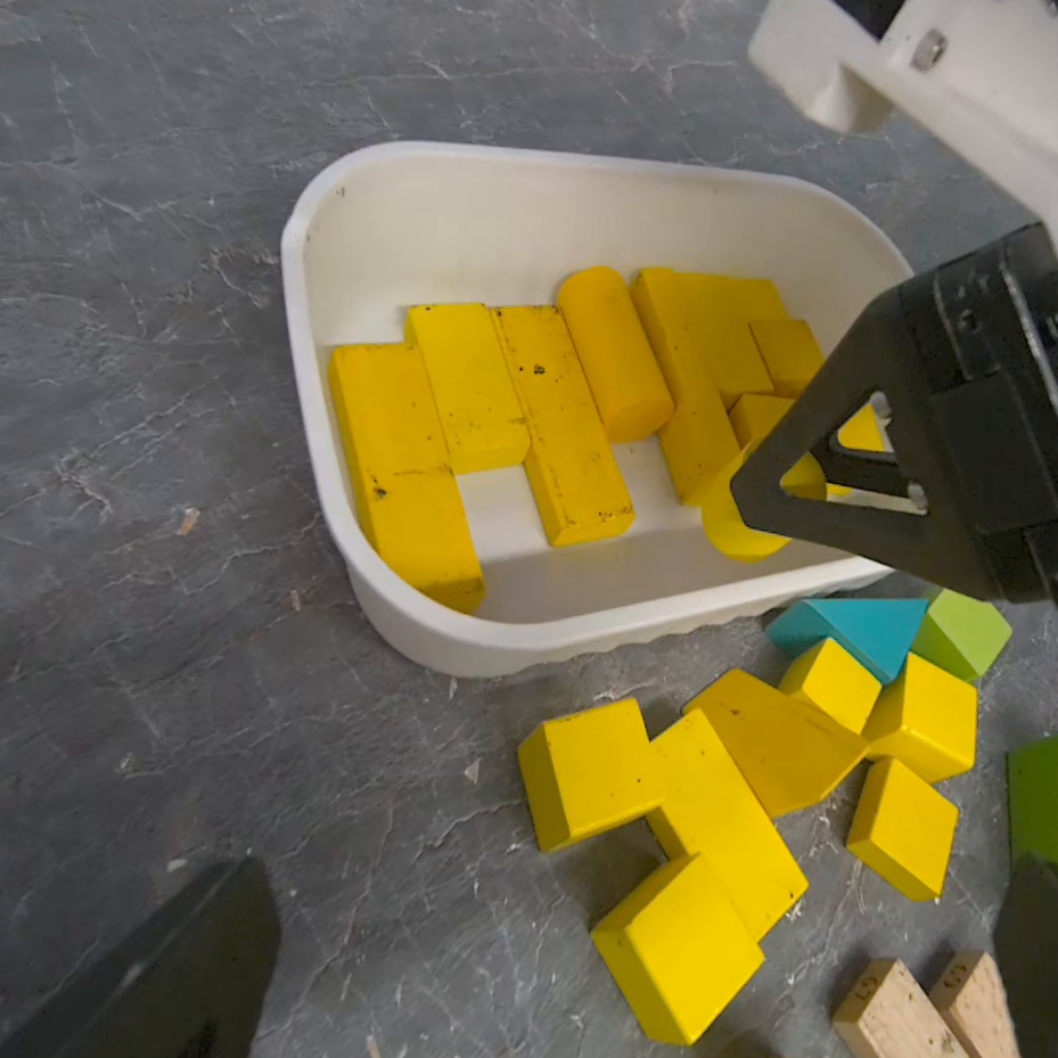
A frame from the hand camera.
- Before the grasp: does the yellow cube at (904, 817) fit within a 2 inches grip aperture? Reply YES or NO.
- YES
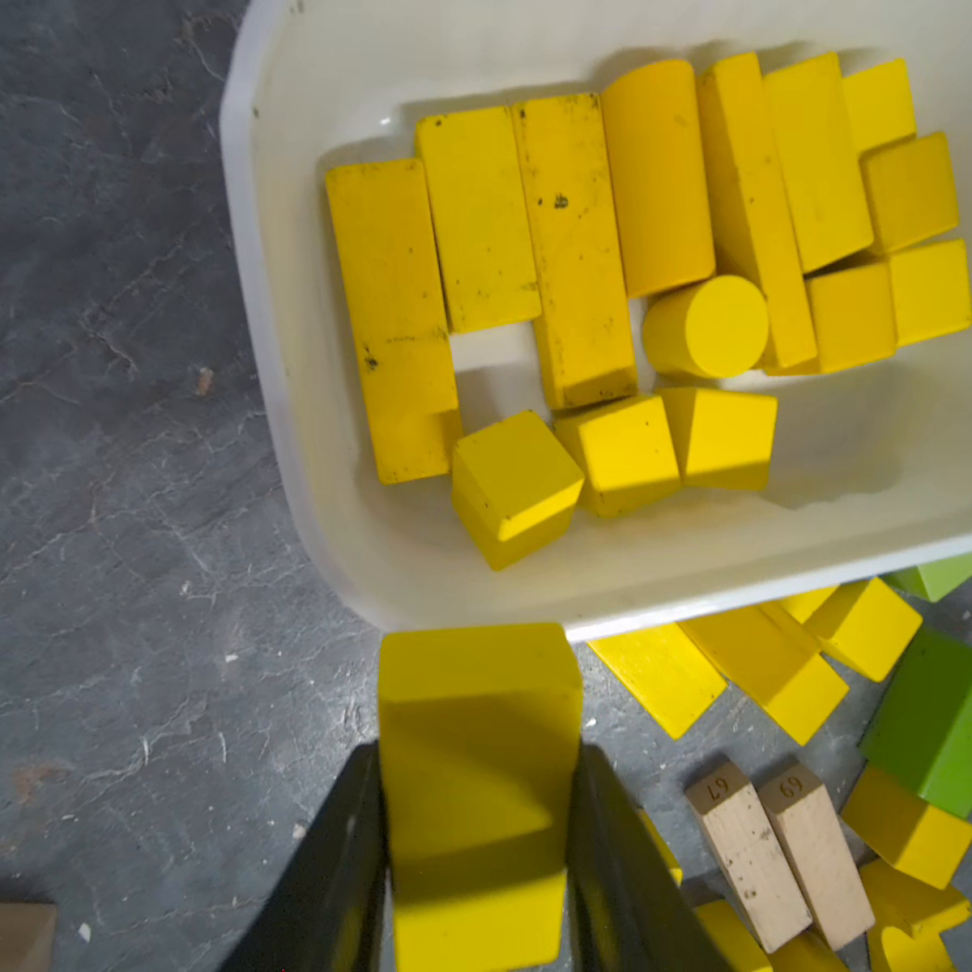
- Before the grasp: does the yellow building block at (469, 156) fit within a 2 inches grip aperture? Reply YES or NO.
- YES
